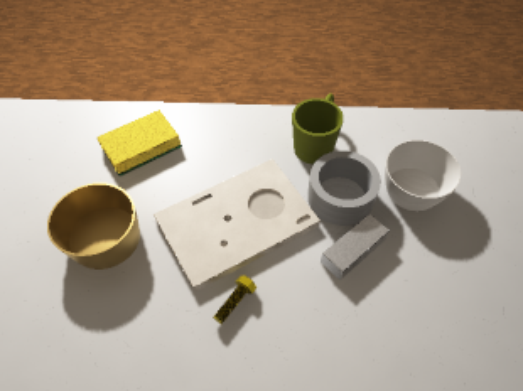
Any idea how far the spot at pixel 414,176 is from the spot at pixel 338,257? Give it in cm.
Roughly 20.4 cm
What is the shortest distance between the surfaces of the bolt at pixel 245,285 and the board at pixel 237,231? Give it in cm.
Roughly 1.6 cm
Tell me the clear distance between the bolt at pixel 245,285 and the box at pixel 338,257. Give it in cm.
Roughly 9.6 cm
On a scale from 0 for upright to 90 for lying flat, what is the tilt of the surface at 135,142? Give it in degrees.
Roughly 90 deg
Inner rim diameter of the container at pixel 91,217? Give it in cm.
Roughly 10.8 cm
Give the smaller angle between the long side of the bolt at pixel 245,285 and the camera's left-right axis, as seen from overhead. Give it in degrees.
Roughly 54 deg
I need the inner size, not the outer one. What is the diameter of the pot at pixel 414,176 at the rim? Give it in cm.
Roughly 10.2 cm
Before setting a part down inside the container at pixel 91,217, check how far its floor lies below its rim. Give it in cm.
Roughly 4.8 cm
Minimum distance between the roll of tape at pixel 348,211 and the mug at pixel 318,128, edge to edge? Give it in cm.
Roughly 1.5 cm
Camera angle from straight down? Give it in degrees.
Roughly 35 deg
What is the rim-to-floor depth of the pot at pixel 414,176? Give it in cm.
Roughly 4.9 cm
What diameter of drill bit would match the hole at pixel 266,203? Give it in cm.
Roughly 5.4 cm
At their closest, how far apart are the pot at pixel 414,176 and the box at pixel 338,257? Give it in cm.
Roughly 4.9 cm
